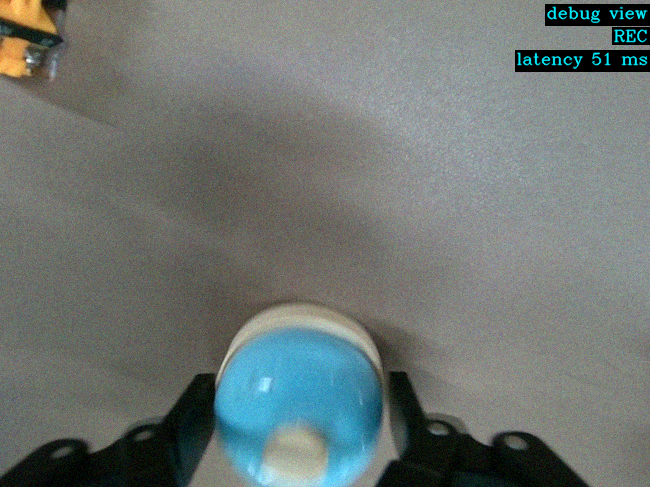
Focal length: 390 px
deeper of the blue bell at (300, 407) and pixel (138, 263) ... Pixel (138, 263).
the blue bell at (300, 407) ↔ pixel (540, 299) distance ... 3.9 inches.
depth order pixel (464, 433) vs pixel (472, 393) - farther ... Pixel (472, 393).
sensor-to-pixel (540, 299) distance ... 5.8 inches.
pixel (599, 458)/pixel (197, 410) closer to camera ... Pixel (197, 410).
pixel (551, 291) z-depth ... 5.8 inches.
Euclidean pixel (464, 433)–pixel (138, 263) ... 4.9 inches.
